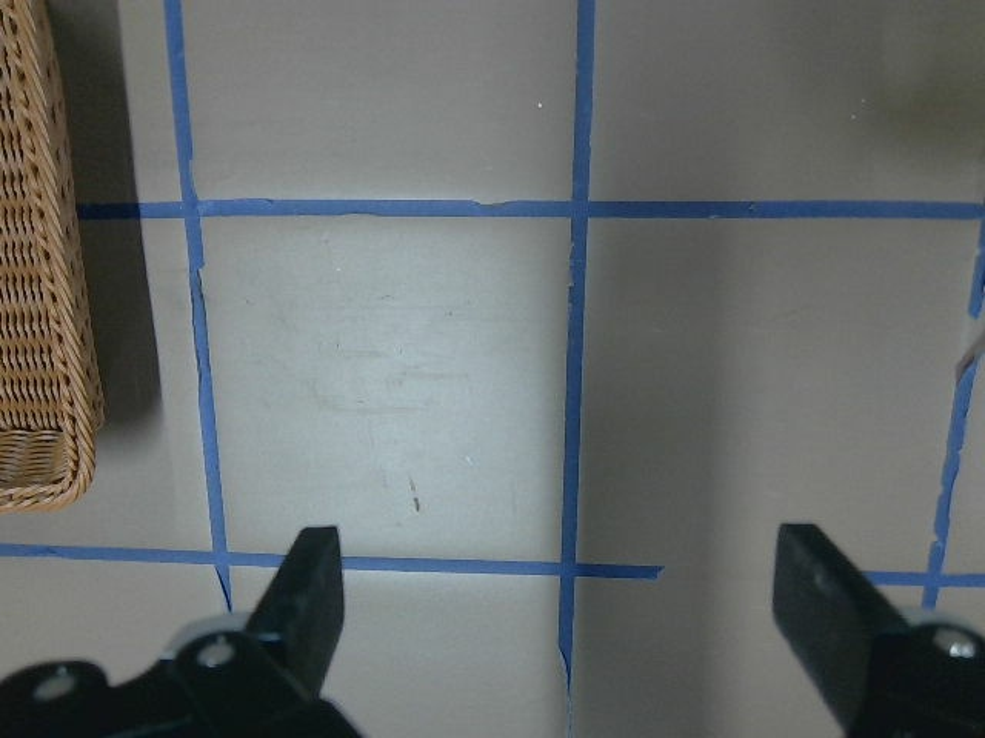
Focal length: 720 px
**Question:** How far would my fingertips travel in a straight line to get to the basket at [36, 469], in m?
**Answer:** 0.395

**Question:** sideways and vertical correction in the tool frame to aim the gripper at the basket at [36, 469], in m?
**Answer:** 0.296 to the left, then 0.077 down

